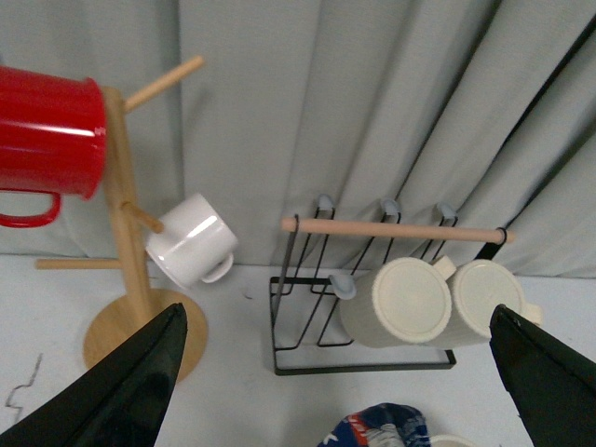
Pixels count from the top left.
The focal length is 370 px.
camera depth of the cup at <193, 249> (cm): 32.2
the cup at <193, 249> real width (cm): 6.5
